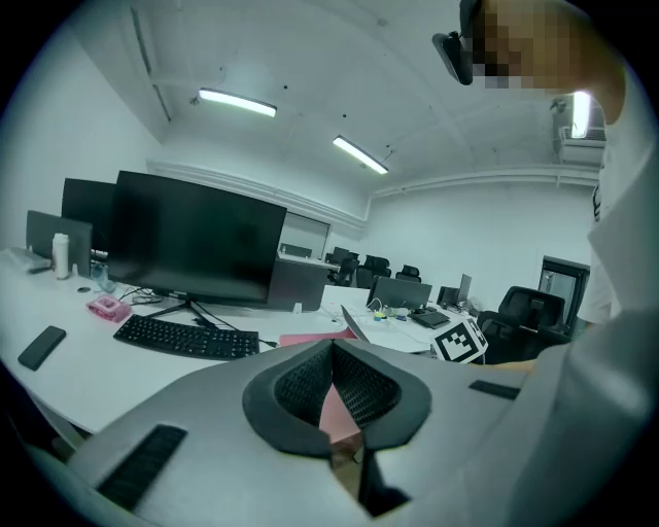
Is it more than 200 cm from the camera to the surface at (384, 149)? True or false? True.
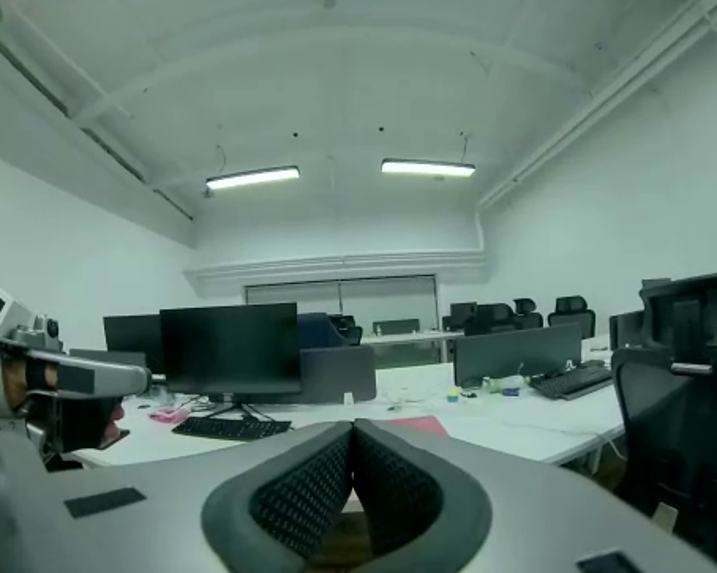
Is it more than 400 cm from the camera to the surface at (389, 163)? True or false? False.
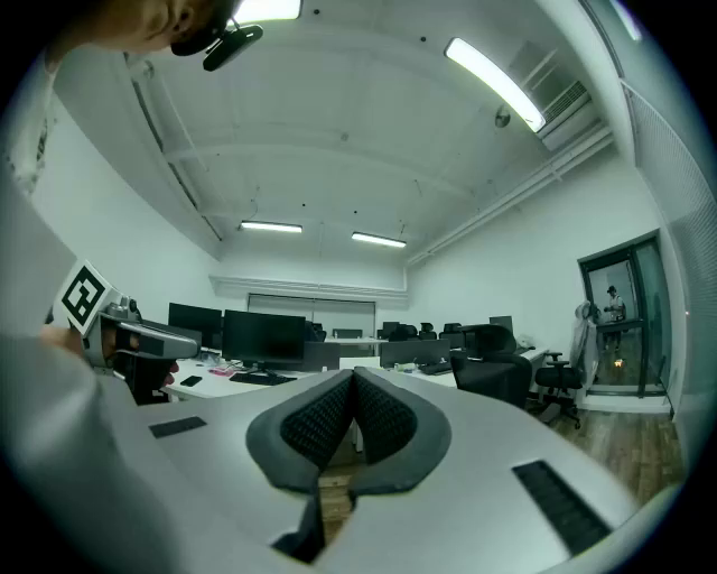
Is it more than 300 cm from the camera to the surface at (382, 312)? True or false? True.
